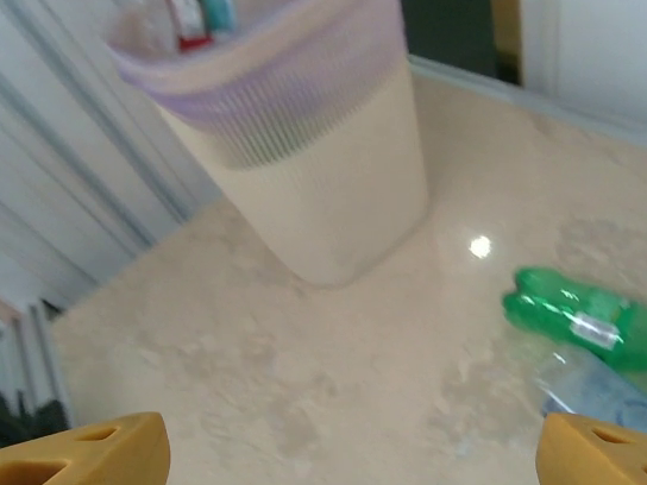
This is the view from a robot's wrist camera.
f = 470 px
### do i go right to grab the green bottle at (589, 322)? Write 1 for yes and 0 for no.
1

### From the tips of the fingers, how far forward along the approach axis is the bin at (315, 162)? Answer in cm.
34.5 cm.

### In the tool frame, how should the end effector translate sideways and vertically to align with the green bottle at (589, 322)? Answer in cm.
Right by 19.0 cm and down by 13.8 cm.

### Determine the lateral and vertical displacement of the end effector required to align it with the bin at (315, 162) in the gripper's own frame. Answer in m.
Left by 0.035 m and down by 0.033 m.

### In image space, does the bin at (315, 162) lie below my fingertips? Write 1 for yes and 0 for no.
0.

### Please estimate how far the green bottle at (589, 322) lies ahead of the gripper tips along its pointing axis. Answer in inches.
9.8 in.

